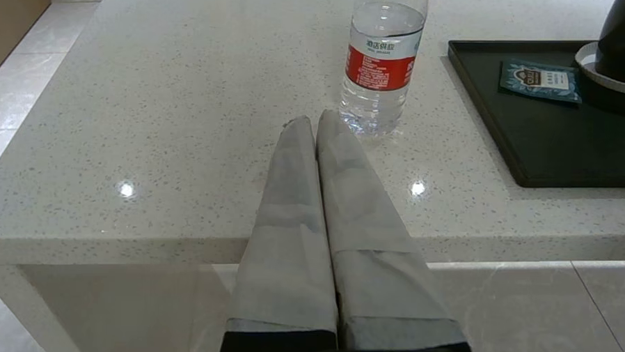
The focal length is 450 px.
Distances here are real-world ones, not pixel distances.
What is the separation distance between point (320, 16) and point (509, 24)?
0.864 ft

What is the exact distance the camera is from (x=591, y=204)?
424mm

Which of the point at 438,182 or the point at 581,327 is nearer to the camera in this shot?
the point at 438,182

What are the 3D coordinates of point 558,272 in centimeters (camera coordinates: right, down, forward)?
(68.0, 26.6, 132.9)

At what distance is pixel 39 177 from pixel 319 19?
1.382 feet

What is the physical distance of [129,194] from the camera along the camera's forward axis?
39.8 centimetres

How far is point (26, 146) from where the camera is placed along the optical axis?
0.431m

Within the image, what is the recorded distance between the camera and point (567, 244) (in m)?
0.407

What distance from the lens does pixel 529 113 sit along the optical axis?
504mm

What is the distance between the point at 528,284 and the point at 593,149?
3.076 feet

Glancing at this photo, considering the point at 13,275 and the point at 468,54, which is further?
the point at 468,54

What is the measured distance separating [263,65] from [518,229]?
33.2cm

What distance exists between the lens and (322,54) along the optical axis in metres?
0.572

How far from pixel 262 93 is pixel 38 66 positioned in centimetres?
182.2

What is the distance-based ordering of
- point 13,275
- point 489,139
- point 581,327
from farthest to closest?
1. point 581,327
2. point 489,139
3. point 13,275

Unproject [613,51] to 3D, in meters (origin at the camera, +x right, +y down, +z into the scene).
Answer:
(0.332, -0.139, 0.523)

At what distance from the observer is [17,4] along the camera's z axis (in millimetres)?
1959

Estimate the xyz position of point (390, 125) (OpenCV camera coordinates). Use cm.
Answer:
(7.7, -5.1, 46.1)

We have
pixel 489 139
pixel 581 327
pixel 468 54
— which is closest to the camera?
pixel 489 139

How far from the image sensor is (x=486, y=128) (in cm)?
49.1

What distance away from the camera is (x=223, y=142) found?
1.481 feet

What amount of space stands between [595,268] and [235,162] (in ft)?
4.208

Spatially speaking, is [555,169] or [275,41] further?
[275,41]
